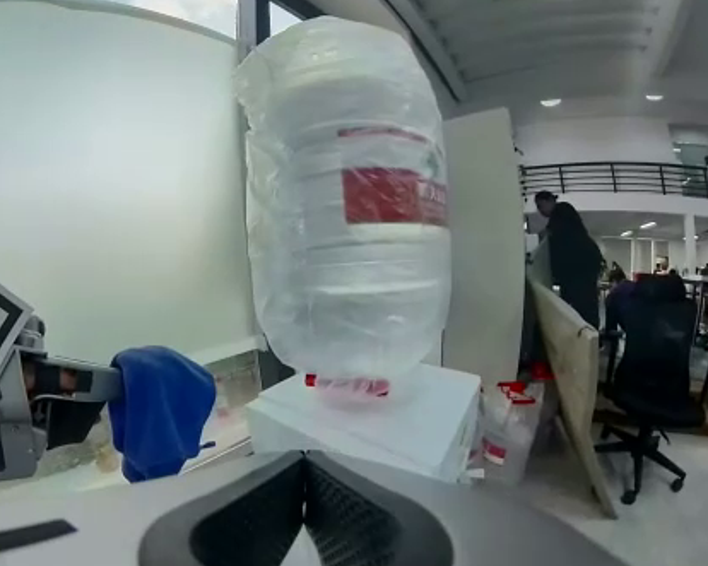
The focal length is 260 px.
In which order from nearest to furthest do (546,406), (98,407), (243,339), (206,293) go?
(98,407) < (206,293) < (243,339) < (546,406)

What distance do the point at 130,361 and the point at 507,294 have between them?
1.432m

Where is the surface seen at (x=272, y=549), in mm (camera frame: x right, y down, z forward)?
(-27, 99, 63)

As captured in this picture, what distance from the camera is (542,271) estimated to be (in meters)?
1.615

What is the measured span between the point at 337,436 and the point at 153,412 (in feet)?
0.632

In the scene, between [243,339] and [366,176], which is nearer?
[366,176]

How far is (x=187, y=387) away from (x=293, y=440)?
14.8cm

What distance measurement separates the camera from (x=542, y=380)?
1130mm

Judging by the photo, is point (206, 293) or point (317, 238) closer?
point (317, 238)

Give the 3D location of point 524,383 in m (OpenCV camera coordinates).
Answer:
(0.831, 0.447, 1.097)

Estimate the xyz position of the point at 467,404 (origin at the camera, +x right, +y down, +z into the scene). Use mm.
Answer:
(158, 157, 316)

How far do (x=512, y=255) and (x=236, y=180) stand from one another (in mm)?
1249

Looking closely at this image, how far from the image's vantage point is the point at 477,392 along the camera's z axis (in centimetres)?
38.4

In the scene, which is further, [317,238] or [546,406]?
[546,406]

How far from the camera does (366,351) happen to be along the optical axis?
0.261 meters

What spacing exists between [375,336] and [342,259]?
0.084 meters

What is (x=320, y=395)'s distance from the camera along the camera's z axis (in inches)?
13.48

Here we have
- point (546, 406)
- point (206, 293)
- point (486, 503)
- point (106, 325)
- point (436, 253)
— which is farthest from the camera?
point (546, 406)

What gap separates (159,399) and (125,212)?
2.155 feet

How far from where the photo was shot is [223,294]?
77.3 cm

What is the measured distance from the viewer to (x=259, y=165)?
0.941 feet

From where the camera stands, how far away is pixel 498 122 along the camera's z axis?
47.41 inches

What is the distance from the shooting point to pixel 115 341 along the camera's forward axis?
1.636ft
